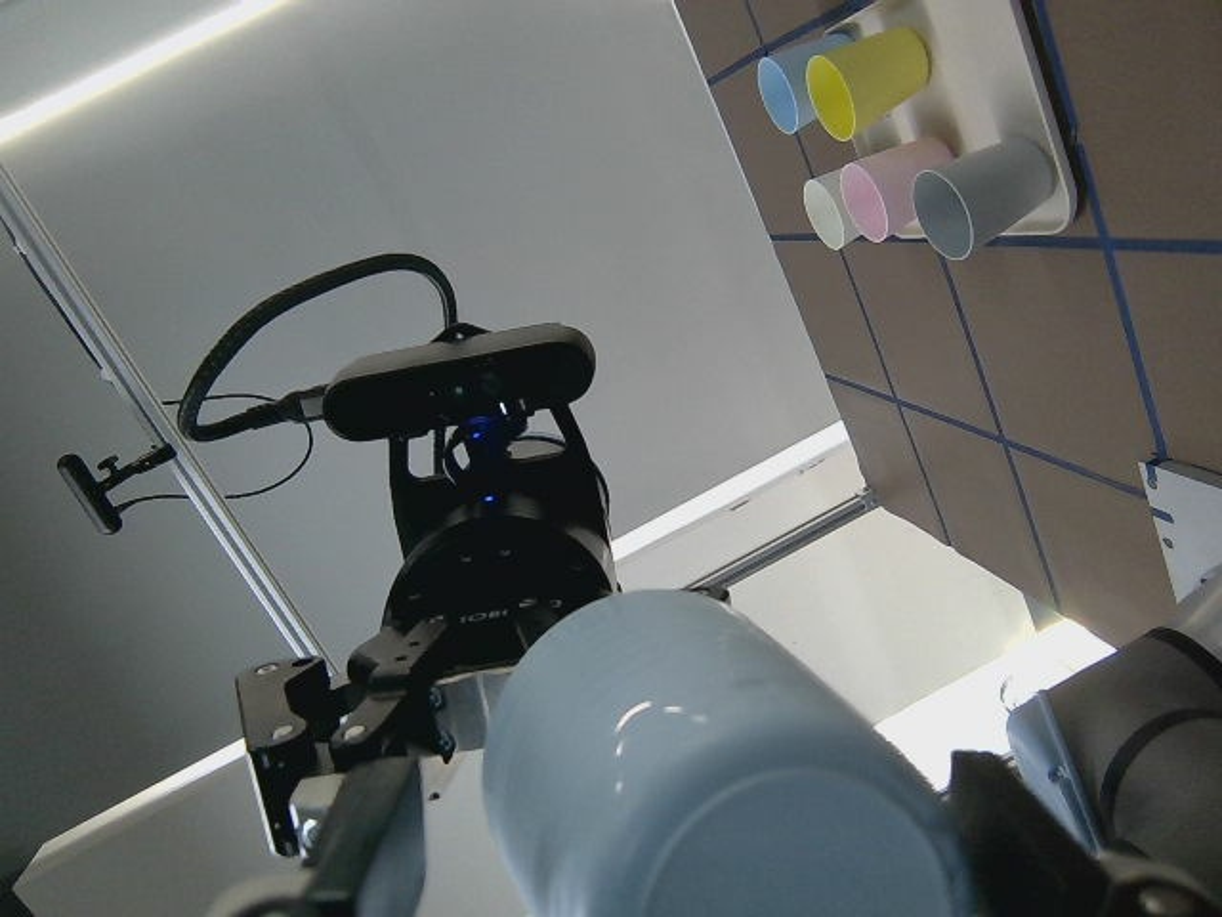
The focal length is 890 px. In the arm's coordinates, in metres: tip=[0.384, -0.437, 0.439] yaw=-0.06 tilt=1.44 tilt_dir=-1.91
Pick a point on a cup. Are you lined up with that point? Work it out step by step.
Cup: at (709, 784)
Going straight down, the gripper lands at: (681, 780)
Error right in the picture: about -0.002 m
Error up in the picture: about 0.033 m
Picture right, in the arm's axes = (cos(yaw), sin(yaw)) = (cos(-0.06), sin(-0.06)) = (0.998, -0.060)
Picture up, in the arm's axes = (-sin(yaw), cos(yaw)) = (0.060, 0.998)
Move = error right * picture right + error up * picture up = -0.002 * (0.998, -0.060) + 0.033 * (0.060, 0.998) = (0.000, 0.033) m
Target = tip + move = (0.384, -0.437) + (0.000, 0.033) = (0.384, -0.404) m
Distance to move = sqrt(0.000^2 + 0.033^2) = 0.033 m
Lined up (within 0.02 m)? 0.033 >= 0.02, so no
